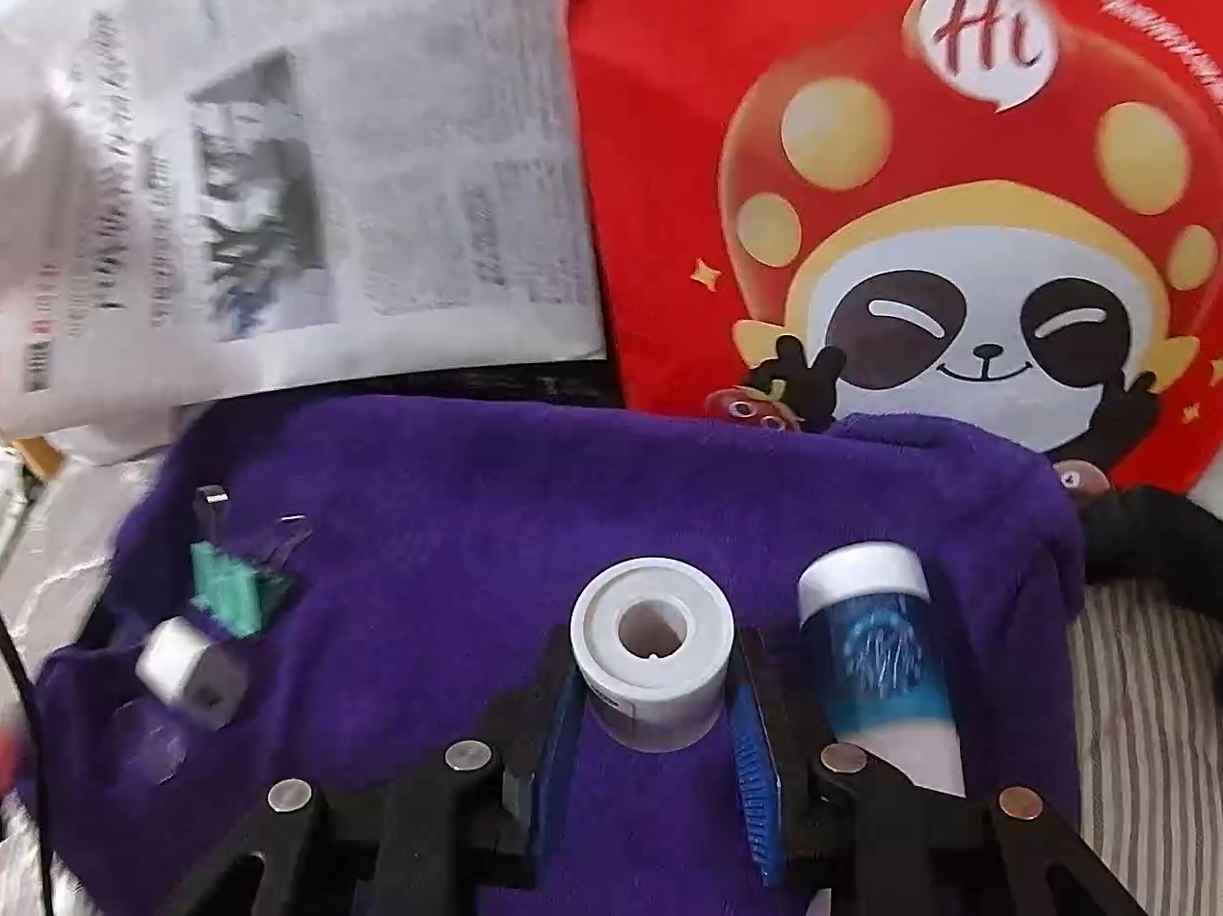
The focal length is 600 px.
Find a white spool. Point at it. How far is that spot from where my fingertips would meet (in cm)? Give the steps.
Where the fingertips would meet: at (660, 660), depth ≈ 12.9 cm
White spool: at (651, 631), depth ≈ 11.0 cm
Forward = object depth - fingertip depth = 11.0 - 12.9 = -1.9 cm
Right of the fingertips ≈ -0.2 cm
Down from the fingertips ≈ -1.1 cm
Straight-line distance = √(forward² + right² + down²) = √((-1.9)² + (-0.2)² + (-1.1)²) = 2.2 cm
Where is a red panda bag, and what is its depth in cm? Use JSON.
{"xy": [989, 131], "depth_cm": 10.2}
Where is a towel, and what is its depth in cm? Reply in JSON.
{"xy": [459, 522], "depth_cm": 19.8}
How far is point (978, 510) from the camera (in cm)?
15.2
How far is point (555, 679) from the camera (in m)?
0.10
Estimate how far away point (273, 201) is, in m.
0.16
